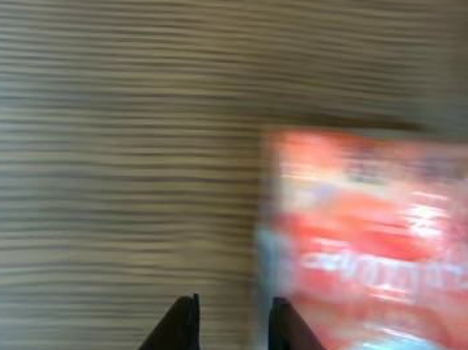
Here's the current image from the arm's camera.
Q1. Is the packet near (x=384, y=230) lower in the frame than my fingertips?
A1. no

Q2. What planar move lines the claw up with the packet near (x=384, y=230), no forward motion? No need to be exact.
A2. right: 38 millimetres, up: 12 millimetres

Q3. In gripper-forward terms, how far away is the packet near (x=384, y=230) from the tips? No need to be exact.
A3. around 17 millimetres

